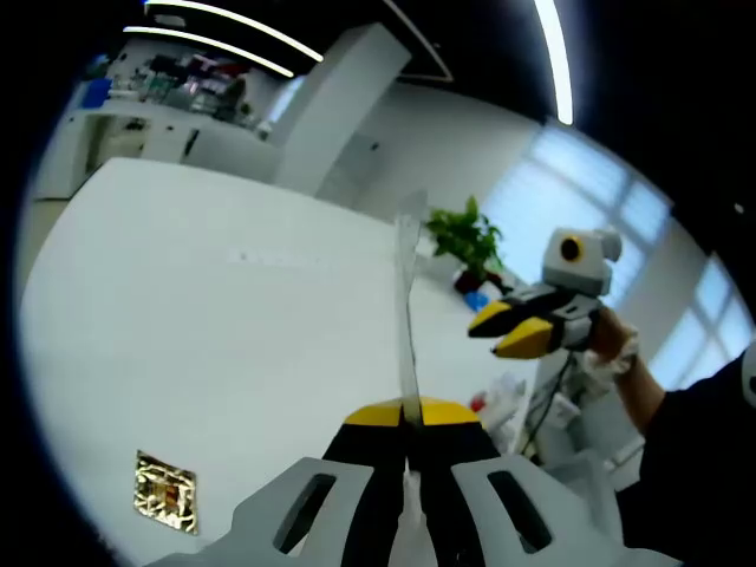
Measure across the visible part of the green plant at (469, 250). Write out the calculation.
Actual size ≈ 30.8 cm
Edges: (456, 212), (479, 279)
Apparent size = √((479 − 456)² + (279 − 212)²) = 71 px
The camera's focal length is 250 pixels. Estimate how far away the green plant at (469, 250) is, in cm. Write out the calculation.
Distance from the camera = focal length × actual size ÷ apparent size = 250 × 30.8 ÷ 71 = 108.5 cm
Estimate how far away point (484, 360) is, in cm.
66.1
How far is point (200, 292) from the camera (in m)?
0.281
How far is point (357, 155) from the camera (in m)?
2.932
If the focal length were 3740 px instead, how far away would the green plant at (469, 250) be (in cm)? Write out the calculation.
Distance from the camera = focal length × actual size ÷ apparent size = 3740 × 30.8 ÷ 71 = 1622.4 cm
